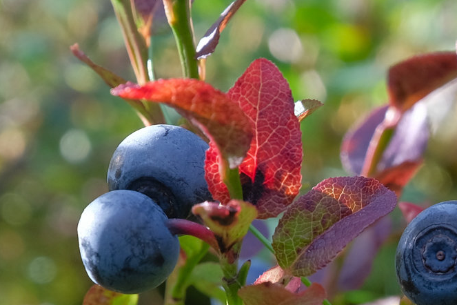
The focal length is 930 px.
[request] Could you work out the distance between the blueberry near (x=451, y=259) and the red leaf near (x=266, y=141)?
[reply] 1.6 cm.
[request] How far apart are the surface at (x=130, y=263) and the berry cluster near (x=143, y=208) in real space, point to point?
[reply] 0.4 cm.
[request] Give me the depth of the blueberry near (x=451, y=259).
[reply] 6.9 cm.
